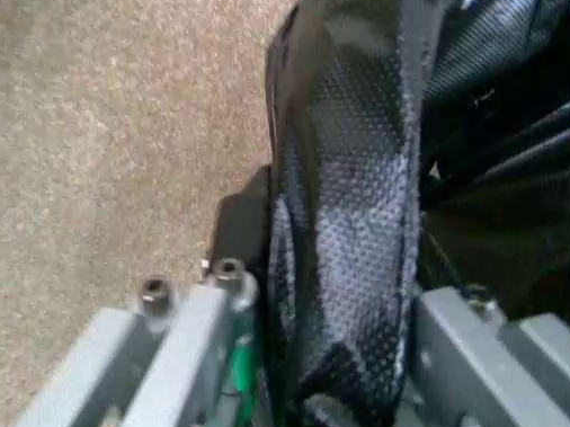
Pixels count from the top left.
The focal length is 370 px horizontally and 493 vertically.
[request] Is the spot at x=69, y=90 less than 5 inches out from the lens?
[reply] No
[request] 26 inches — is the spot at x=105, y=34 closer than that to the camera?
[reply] Yes
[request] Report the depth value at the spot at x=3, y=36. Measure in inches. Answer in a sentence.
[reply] I'd estimate 10.5 inches.
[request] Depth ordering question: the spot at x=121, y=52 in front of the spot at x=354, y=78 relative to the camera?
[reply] No
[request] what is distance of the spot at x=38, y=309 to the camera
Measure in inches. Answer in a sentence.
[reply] That's 10.3 inches.
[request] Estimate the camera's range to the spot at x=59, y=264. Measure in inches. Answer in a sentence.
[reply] I'd say 10.7 inches.
